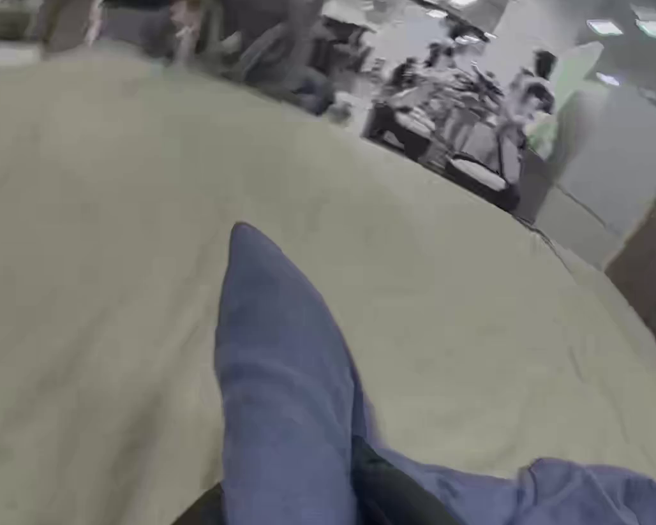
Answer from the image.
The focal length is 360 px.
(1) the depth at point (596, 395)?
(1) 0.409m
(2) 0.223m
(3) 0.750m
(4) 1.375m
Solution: (1)
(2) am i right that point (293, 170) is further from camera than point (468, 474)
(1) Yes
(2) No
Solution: (1)
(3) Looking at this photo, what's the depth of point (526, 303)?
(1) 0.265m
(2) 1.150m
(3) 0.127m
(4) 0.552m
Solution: (4)
